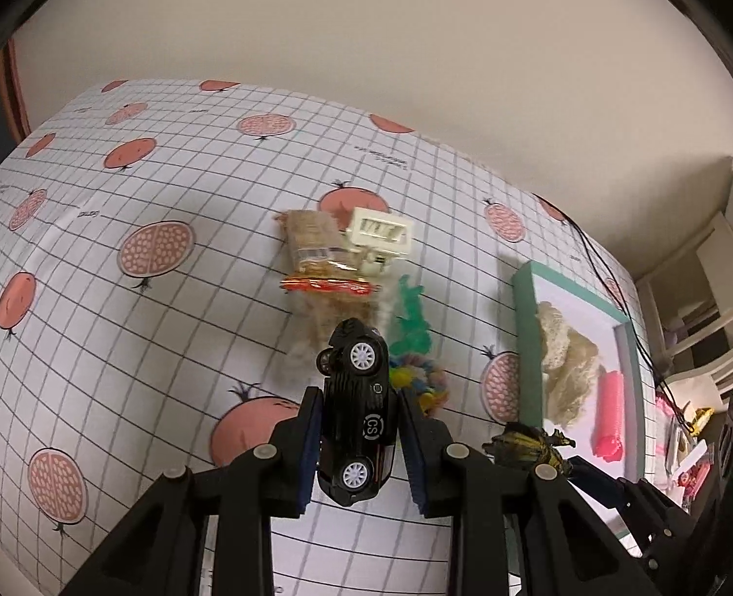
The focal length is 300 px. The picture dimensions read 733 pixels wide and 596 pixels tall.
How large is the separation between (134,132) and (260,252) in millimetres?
295

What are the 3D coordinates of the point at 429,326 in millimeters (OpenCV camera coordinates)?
(51, 23, 237)

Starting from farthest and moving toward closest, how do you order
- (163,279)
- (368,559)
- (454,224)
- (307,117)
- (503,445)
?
(307,117)
(454,224)
(163,279)
(368,559)
(503,445)

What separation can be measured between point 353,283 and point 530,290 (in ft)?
0.589

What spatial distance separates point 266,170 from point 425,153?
0.696 ft

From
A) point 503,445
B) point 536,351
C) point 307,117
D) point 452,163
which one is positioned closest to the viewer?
point 503,445

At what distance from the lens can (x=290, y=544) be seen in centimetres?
13.4

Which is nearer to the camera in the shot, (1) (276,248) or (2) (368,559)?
(2) (368,559)

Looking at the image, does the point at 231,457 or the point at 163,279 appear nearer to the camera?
the point at 231,457

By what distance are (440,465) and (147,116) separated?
50.5 centimetres

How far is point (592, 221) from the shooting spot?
0.444m

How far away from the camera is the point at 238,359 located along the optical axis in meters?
0.183

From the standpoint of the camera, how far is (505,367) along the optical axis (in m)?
0.240

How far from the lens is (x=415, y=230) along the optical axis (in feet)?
0.937

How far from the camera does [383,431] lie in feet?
0.332

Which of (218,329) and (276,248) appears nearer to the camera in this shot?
(218,329)

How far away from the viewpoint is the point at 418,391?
0.565 ft

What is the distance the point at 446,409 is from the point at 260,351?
0.141 meters

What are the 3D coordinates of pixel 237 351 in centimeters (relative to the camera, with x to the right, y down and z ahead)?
(-8.7, 3.5, 18.6)

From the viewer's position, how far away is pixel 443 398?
186mm

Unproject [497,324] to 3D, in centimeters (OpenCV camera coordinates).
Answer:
(12.2, 2.3, 26.0)

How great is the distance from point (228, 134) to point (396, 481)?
0.387m

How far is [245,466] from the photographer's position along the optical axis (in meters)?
0.066
